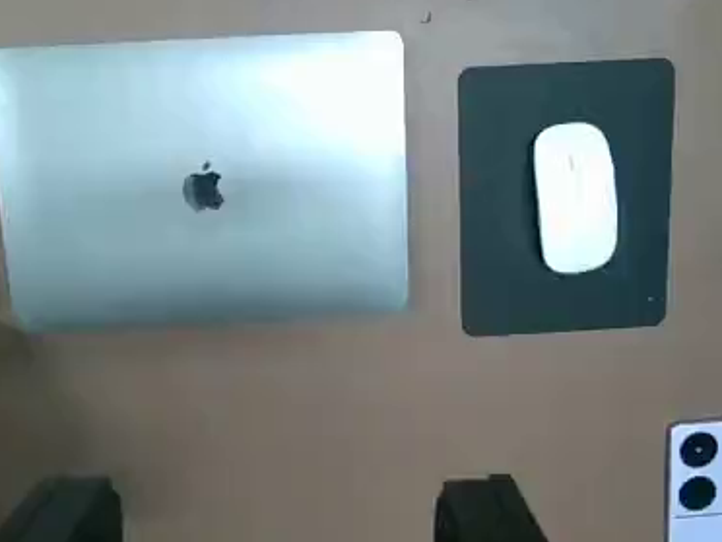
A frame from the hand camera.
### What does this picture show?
It shows a closed laptop, a mouse on a dark mouse pad and part of a phone on a brown surface, seen from above.

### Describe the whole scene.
A closed silver laptop with a dark apple logo lies on the left of a brown surface, and a white mouse rests on a dark pad to its right. Part of a light-coloured phone with dark round camera lenses shows in the bottom right corner. The two dark tips of a gripper stick up from the bottom edge.

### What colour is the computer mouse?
White

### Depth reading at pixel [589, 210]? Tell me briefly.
Roughly 56cm from the viewpoint.

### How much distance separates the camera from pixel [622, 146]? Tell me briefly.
Roughly 58cm.

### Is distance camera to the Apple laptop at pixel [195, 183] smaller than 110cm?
Yes

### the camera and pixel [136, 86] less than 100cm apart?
Yes

